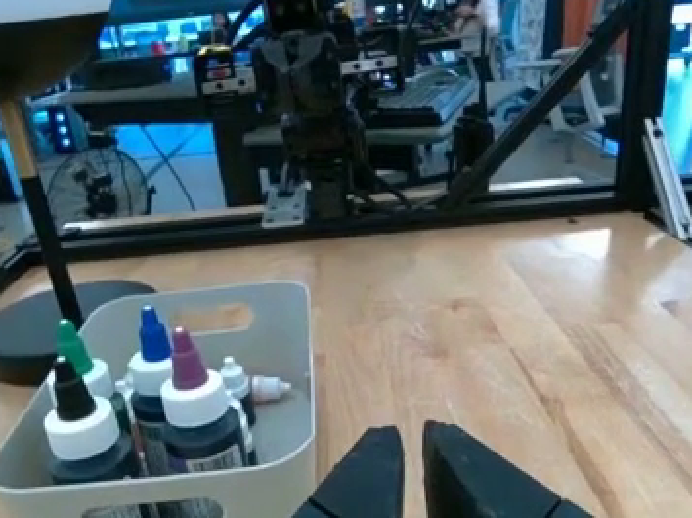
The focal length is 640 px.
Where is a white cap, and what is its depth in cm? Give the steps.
Pixel: (83, 438)
Opposite edges: (50, 441), (117, 420)
Size in pixels = √((117 − 50)² + (441 − 420)²) = 70 px
Real size ≈ 2.7 cm
Depth = focal length × real size ÷ size in pixels = 640 × 2.7 ÷ 70 = 24.7 cm
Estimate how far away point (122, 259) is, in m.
0.750
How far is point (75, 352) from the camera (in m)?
0.284
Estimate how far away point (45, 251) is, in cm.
51.0
